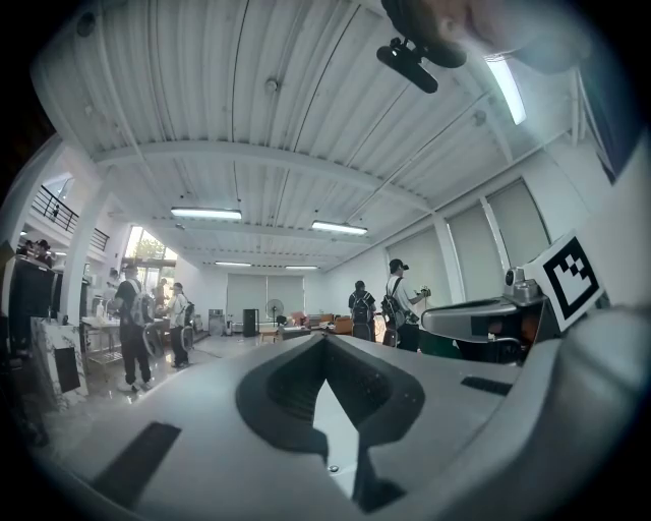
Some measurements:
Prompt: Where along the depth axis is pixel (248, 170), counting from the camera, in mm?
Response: ~1813 millimeters.

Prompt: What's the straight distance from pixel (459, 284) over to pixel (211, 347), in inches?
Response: ~231.8 inches.

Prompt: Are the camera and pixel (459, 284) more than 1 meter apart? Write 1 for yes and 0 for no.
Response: 1

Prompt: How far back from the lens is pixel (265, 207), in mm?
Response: ~2661 millimeters.

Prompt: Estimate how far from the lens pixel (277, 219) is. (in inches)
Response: ~121.4 inches.

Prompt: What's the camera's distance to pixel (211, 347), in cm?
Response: ~319.5 centimeters.

